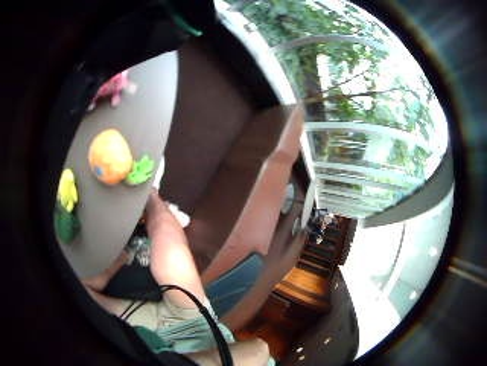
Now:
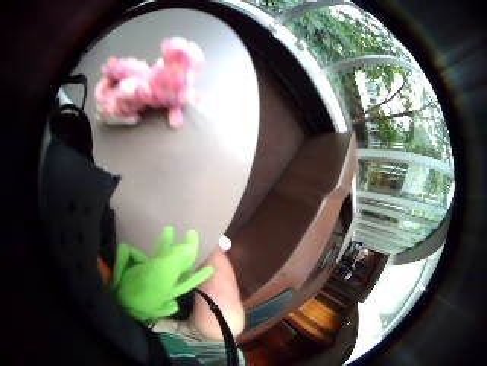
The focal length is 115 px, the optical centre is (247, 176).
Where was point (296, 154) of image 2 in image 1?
[242, 129]
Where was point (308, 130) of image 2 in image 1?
[254, 106]
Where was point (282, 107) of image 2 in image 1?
[227, 86]
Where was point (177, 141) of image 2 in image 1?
[116, 114]
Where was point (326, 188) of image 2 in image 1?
[266, 151]
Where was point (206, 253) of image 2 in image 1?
[142, 204]
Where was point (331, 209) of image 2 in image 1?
[277, 173]
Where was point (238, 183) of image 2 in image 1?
[159, 139]
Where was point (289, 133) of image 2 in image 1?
[235, 109]
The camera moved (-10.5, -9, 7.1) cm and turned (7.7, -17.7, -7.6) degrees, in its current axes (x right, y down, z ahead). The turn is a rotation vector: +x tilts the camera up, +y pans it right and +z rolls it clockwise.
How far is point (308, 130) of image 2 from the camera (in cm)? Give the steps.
Same point in image 1: (254, 106)
Lens distortion: too large to triangulate
Estimated depth ≈ 108.3 cm
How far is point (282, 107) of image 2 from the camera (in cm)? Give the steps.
Same point in image 1: (227, 86)
Lens distortion: too large to triangulate
Estimated depth ≈ 92.4 cm
